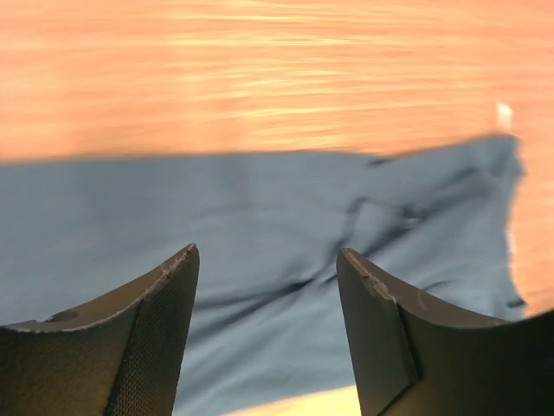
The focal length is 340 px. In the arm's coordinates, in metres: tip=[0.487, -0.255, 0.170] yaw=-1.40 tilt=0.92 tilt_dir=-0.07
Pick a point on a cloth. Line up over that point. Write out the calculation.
Cloth: at (268, 217)
Going straight down, the gripper lands at: (220, 231)
Gap right in the picture ≈ 0.044 m
Gap up in the picture ≈ 0.012 m
Picture right, in the arm's axes = (cos(yaw), sin(yaw)) = (cos(-1.40), sin(-1.40)) = (0.170, -0.985)
Picture up, in the arm's axes = (-sin(yaw), cos(yaw)) = (0.985, 0.170)
Move = gap right * picture right + gap up * picture up = 0.044 * (0.170, -0.985) + 0.012 * (0.985, 0.170) = (0.019, -0.041) m
Goal = tip + move = (0.487, -0.255) + (0.019, -0.041) = (0.506, -0.296) m
Length of the move = sqrt(0.019^2 + (-0.041)^2) = 0.045 m
Lined up before the move (within 0.02 m)? 0.045 >= 0.02, so no
